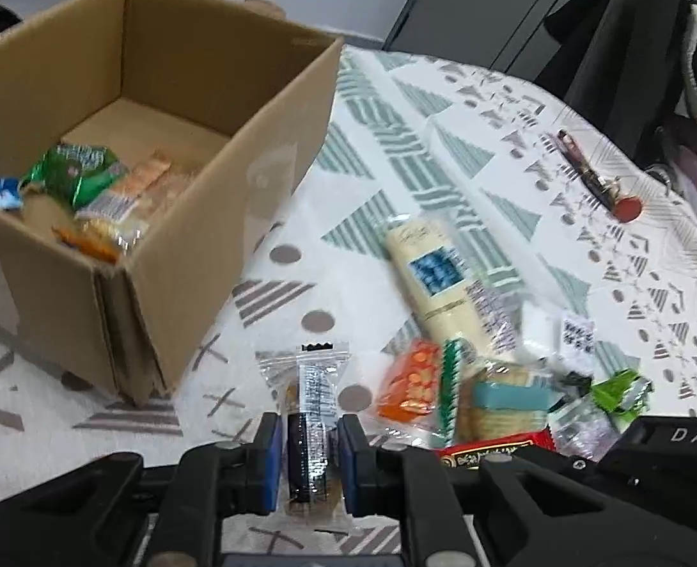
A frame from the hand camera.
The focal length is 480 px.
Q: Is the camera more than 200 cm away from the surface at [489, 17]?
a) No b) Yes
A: a
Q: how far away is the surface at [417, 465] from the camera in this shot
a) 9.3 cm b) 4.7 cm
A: a
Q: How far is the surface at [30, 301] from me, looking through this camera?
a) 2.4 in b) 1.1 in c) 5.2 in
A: c
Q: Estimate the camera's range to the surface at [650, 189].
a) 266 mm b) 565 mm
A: b
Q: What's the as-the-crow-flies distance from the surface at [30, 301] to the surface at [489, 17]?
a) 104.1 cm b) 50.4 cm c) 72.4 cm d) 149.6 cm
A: d
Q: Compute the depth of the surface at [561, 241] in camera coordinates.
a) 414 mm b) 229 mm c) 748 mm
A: a
